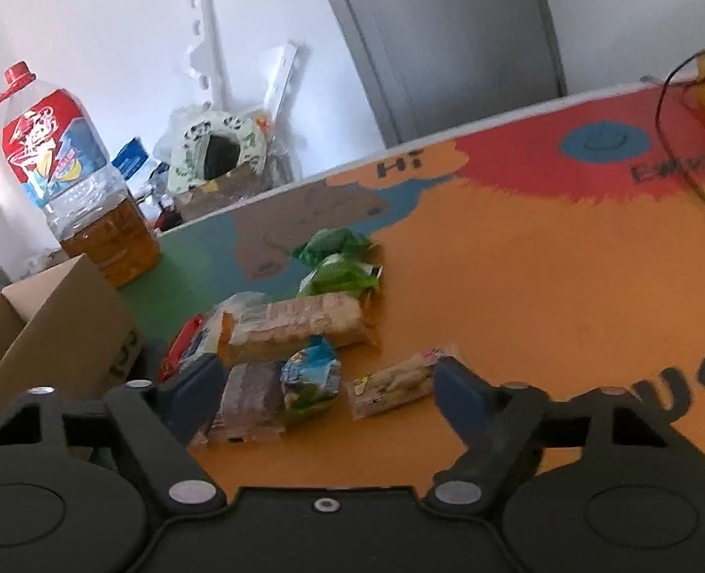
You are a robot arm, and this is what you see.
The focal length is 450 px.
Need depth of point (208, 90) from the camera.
~65.9 inches.
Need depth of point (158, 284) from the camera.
~18.3 inches.
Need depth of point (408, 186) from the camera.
~17.1 inches.
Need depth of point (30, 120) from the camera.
~14.6 inches.
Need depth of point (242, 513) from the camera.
~2.1 inches.
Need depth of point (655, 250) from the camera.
~9.8 inches.
